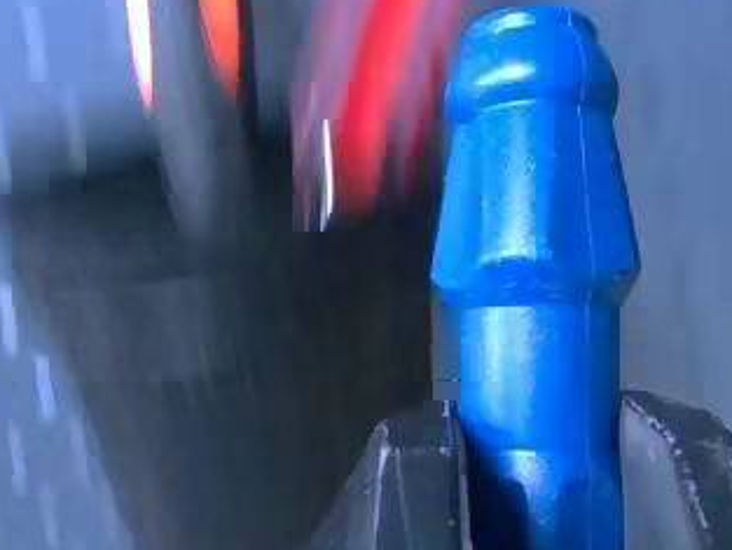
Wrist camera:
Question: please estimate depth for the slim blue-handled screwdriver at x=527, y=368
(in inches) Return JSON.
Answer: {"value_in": 3.6}

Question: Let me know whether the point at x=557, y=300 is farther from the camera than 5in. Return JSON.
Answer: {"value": false}

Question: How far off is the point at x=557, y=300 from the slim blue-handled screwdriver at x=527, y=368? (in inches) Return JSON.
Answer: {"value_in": 0.3}

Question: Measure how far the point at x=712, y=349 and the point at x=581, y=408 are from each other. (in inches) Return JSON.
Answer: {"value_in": 6.1}

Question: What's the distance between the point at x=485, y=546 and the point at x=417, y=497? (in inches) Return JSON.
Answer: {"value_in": 0.7}

